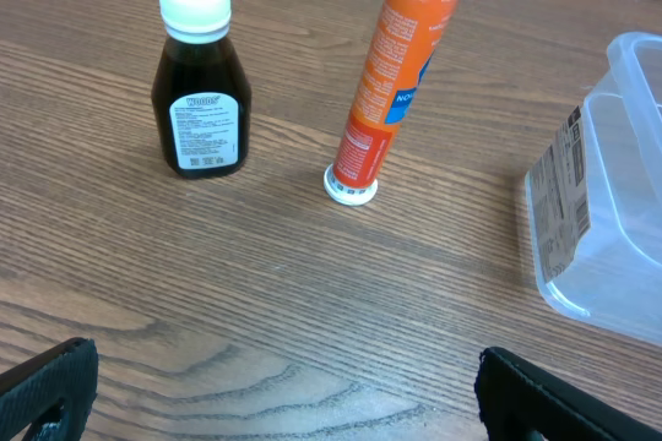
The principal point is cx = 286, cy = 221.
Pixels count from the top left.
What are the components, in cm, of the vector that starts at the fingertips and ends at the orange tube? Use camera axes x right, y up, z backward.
(5.0, 11.2, -5.7)
